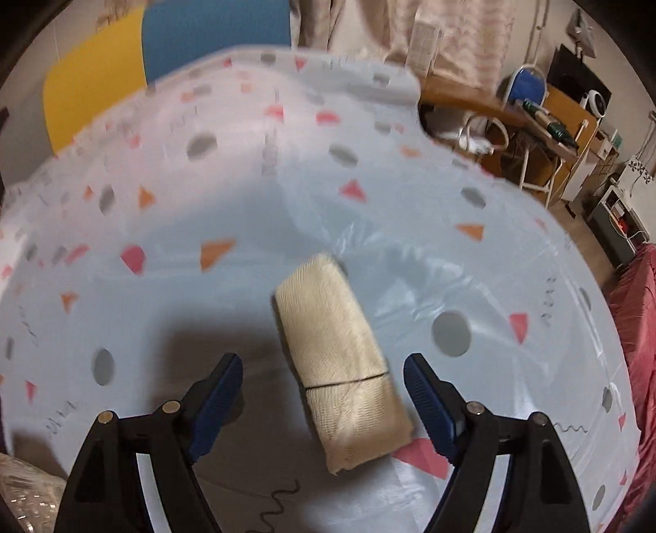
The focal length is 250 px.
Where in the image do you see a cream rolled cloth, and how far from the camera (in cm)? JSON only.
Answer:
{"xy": [340, 352], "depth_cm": 11.6}

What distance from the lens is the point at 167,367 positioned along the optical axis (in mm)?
130

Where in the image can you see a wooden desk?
(549, 111)

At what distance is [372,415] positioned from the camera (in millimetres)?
102

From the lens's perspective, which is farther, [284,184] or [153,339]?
[284,184]

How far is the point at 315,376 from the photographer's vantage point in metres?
0.12

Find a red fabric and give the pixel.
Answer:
(639,320)

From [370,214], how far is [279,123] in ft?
0.44

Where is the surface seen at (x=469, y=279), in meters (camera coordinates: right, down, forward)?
(0.112, -0.005, 0.168)

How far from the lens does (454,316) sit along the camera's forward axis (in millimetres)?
153

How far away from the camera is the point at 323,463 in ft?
0.36

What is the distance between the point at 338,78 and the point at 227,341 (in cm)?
46.4

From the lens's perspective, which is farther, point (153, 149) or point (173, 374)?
point (153, 149)

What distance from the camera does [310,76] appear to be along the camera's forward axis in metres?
0.34

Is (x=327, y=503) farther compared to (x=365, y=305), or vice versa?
(x=365, y=305)

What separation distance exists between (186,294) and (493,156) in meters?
0.90

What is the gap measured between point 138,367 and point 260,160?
0.18 meters

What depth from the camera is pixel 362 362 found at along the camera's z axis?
0.375 ft

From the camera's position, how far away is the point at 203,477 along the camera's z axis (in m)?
0.10

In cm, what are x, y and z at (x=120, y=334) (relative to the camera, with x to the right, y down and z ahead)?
(-14.6, 3.5, 13.7)
